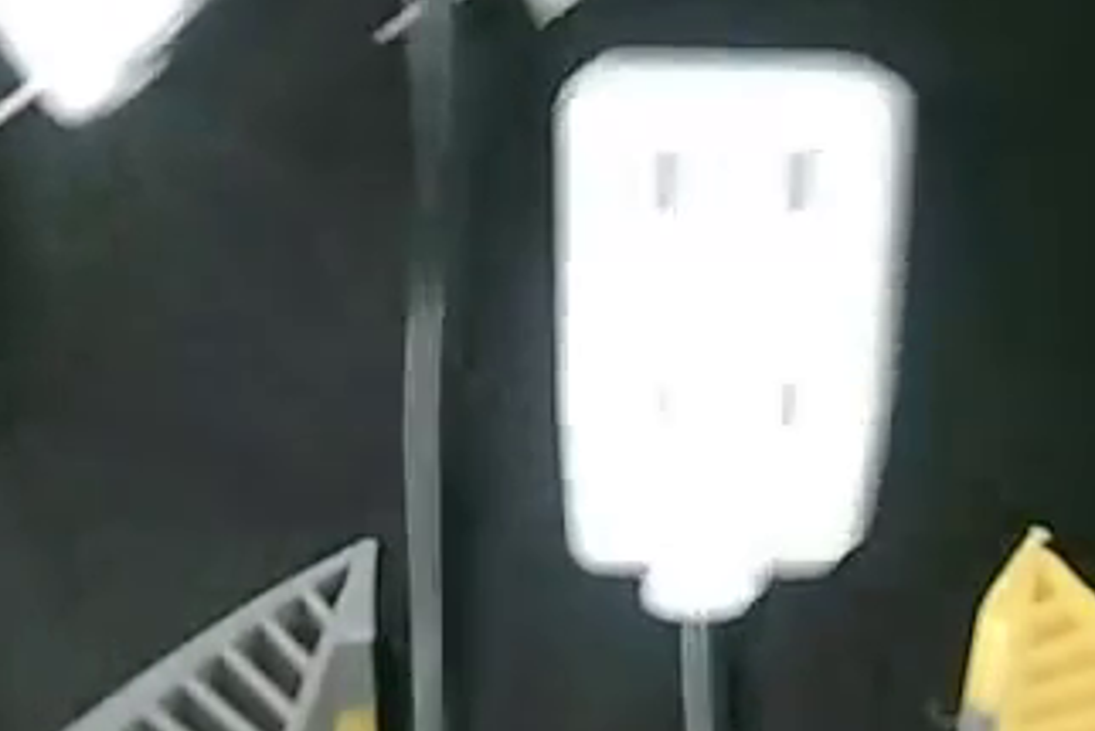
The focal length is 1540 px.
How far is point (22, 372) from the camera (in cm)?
17.0
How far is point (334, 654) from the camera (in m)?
0.113
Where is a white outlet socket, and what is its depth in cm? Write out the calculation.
Location: (732, 321)
Edges: (734, 52), (734, 617)
Apparent span = 617 − 52 = 565 px
Physical span ≈ 6.0 cm
Depth = focal length × physical span ÷ apparent span = 1540 × 6.0 ÷ 565 = 16.4 cm
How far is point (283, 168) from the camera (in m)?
0.164
